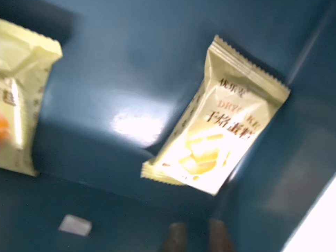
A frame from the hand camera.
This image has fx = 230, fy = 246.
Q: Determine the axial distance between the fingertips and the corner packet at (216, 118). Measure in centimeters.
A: 5.4
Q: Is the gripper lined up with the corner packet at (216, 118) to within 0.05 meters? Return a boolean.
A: true
